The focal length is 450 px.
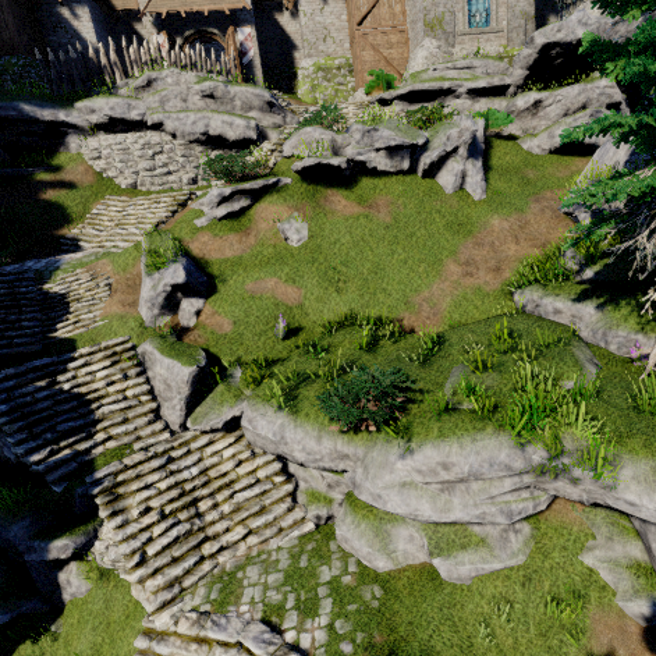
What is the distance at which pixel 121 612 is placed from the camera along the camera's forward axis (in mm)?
9512

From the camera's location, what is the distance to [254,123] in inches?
862

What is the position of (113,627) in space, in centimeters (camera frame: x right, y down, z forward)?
(-436, 618, 946)

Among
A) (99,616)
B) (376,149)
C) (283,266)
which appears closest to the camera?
(99,616)

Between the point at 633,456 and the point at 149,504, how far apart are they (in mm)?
9924

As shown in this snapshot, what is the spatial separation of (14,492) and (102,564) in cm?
261

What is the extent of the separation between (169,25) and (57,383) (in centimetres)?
2474

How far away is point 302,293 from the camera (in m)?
14.9

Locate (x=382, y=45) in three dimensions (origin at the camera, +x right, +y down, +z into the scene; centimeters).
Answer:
(324, -1619, 2578)

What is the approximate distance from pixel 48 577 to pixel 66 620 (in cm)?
104

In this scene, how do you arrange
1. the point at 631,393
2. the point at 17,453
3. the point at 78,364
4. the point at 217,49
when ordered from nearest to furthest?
the point at 631,393
the point at 17,453
the point at 78,364
the point at 217,49

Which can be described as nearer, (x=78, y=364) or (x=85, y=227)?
(x=78, y=364)

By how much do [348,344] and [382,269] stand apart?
3420 millimetres

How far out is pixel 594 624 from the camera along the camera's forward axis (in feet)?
21.2

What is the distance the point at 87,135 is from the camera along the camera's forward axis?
71.6 ft

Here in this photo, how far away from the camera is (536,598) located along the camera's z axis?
6.98m

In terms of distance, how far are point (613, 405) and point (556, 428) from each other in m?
1.28

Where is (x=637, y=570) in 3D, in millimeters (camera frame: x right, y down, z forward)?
(4901, 3835, 6543)

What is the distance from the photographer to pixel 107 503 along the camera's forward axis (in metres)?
10.5

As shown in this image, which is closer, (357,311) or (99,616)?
(99,616)

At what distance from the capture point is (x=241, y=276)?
15420 millimetres

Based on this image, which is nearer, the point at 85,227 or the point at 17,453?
the point at 17,453

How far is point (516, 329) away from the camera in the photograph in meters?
11.3
